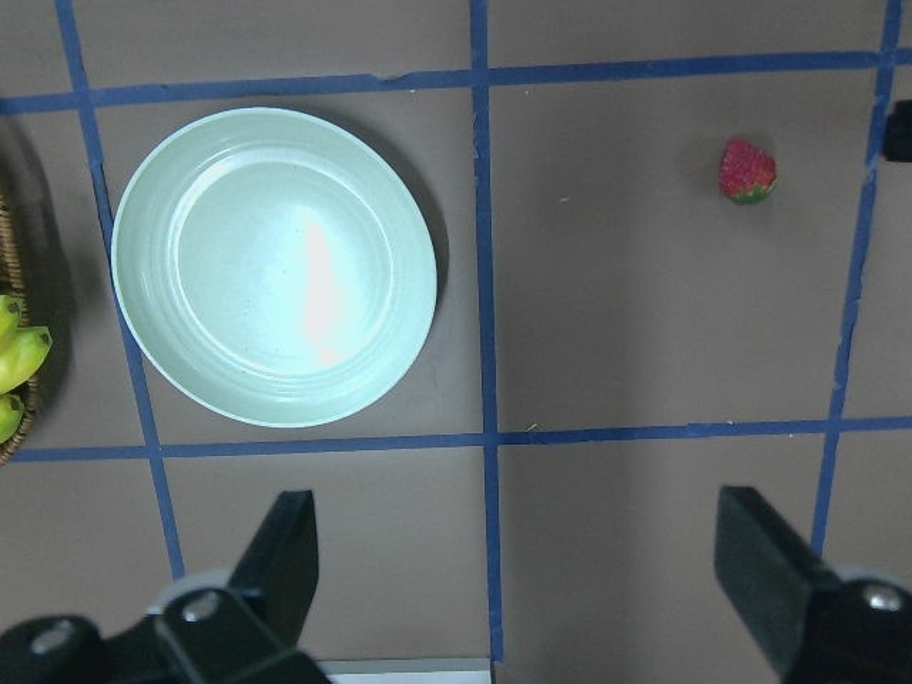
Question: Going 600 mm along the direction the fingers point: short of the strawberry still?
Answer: nope

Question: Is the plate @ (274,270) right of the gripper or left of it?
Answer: left

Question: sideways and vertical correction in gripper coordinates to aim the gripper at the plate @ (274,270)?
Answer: left by 141 mm and up by 27 mm

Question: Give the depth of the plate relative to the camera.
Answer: 426 mm

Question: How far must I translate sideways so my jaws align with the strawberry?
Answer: right by 145 mm

